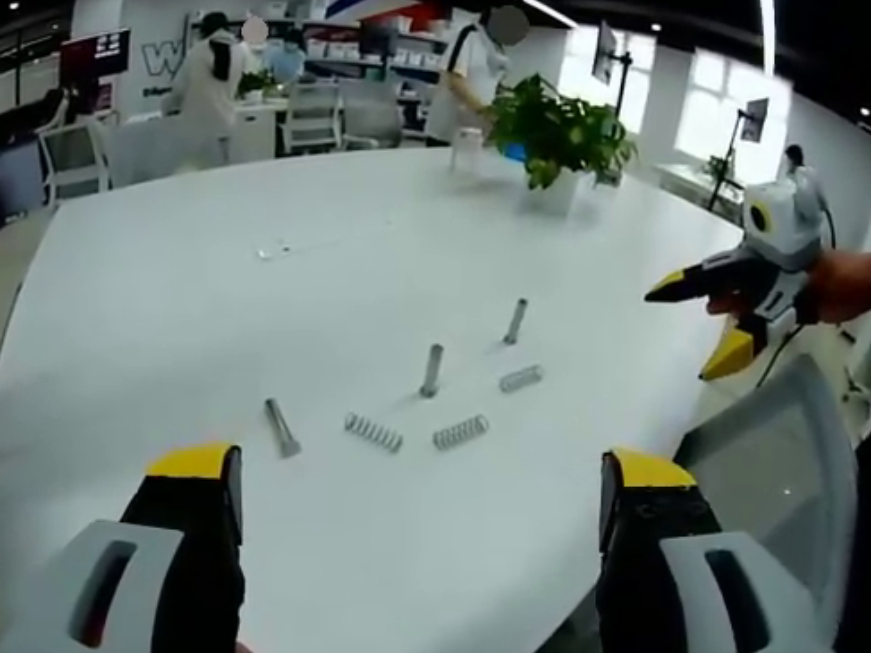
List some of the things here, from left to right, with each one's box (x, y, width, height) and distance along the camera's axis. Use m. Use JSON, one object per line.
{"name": "green potted plant", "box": [236, 70, 39, 34], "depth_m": 2.957}
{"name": "metal bolt", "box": [265, 397, 35, 61], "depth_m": 0.281}
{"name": "gray chair", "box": [281, 82, 61, 72], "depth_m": 2.822}
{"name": "gray chair", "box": [340, 81, 62, 67], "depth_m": 2.272}
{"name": "metal spring", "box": [343, 413, 61, 40], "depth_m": 0.306}
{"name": "black computer monitor", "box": [359, 21, 40, 36], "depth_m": 3.591}
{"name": "metal bolt", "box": [420, 343, 24, 56], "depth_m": 0.352}
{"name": "metal spring", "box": [433, 415, 55, 36], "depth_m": 0.313}
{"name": "green potted plant", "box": [490, 75, 147, 134], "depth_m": 0.783}
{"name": "black computer monitor", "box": [592, 21, 25, 65], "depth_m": 1.710}
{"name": "green potted plant", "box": [705, 156, 30, 30], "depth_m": 2.961}

